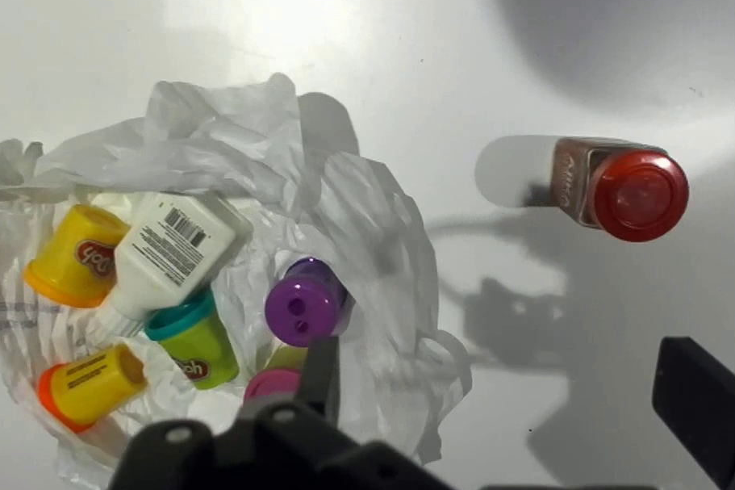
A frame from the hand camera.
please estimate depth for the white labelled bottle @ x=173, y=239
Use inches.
14.8 inches.
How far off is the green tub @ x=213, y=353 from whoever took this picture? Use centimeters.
40.0 centimeters.
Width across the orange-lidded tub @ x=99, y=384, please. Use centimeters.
4.3 centimeters.
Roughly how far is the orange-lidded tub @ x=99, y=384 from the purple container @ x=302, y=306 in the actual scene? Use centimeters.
16.0 centimeters.
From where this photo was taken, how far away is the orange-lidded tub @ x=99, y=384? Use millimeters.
405 millimeters.
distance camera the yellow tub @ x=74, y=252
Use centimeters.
37.9 centimeters.
